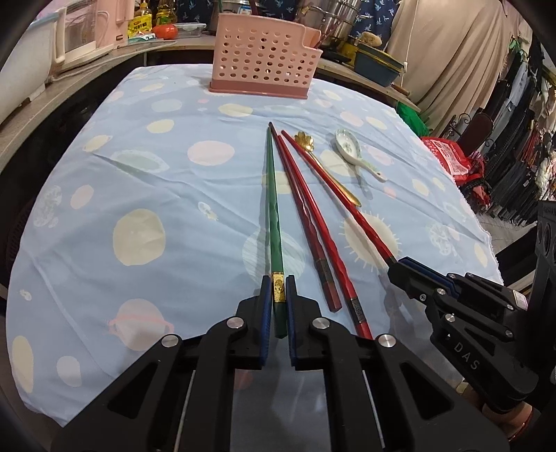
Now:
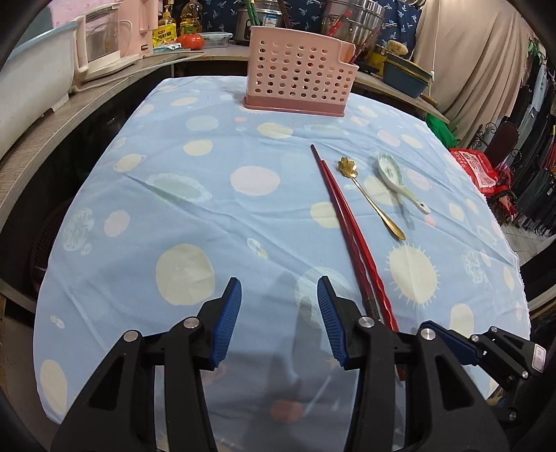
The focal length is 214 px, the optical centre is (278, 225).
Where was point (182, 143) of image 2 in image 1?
[147, 123]
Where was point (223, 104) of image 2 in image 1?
[189, 88]
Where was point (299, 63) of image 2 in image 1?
[263, 47]
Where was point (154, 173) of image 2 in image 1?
[118, 150]
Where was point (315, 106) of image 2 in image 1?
[278, 89]
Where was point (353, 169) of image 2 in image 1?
[310, 143]
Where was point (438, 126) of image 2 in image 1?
[409, 115]
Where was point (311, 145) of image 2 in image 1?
[269, 122]
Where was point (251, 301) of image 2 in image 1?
[197, 259]
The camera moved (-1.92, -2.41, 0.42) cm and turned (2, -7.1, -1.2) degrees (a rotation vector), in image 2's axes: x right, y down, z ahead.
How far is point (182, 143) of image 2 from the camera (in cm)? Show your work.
Same point in image 1: (147, 123)
Lens distortion: too large to triangulate
Estimated depth ≈ 23.1 cm
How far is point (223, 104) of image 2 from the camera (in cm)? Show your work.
Same point in image 1: (189, 88)
Lens distortion: too large to triangulate
Estimated depth ≈ 31.5 cm
